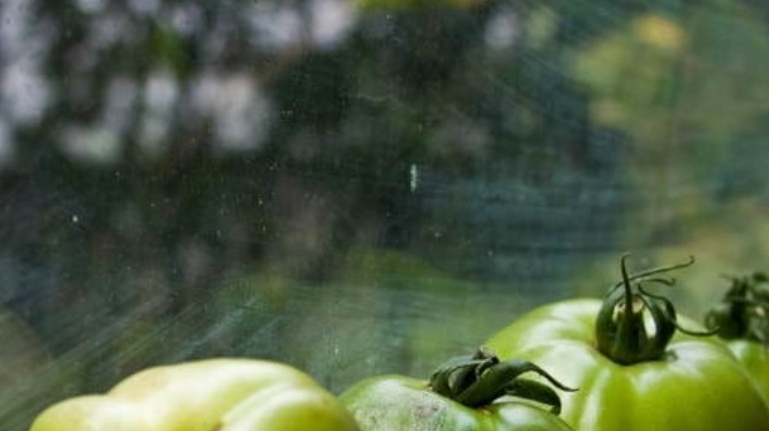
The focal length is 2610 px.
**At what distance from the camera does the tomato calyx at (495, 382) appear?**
I'd say 577 mm.

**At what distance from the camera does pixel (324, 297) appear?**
I'd say 660 mm.

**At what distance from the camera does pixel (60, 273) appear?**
I'd say 583 mm.

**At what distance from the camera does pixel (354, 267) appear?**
I'd say 669 mm.

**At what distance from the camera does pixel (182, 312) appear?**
I'd say 616 mm.

